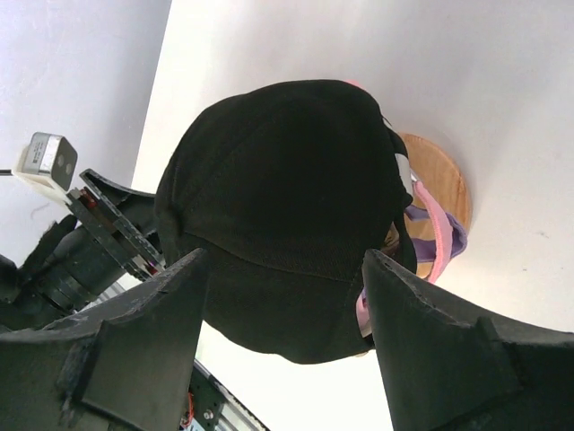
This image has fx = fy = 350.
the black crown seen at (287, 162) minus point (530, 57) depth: -127 mm.
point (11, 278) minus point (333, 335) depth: 57 mm.
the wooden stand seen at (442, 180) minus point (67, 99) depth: -228 mm.
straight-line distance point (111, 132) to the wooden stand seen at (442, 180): 575 mm.
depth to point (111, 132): 638 mm.
